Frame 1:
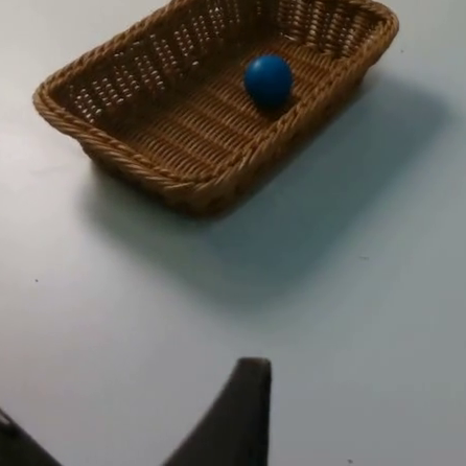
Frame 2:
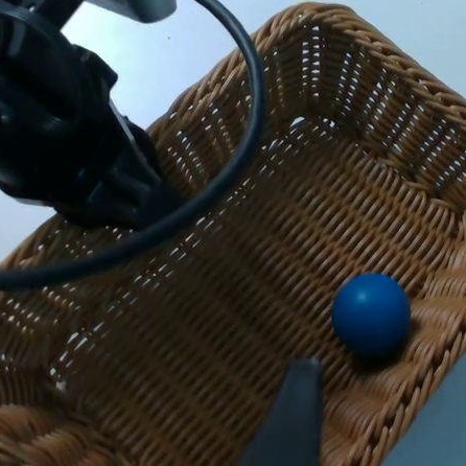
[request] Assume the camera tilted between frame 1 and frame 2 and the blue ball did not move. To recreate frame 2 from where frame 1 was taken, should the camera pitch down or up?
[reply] up
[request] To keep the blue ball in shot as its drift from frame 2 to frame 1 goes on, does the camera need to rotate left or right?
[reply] left
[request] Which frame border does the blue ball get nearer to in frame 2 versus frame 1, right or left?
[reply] right
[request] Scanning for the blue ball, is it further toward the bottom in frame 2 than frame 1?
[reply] yes
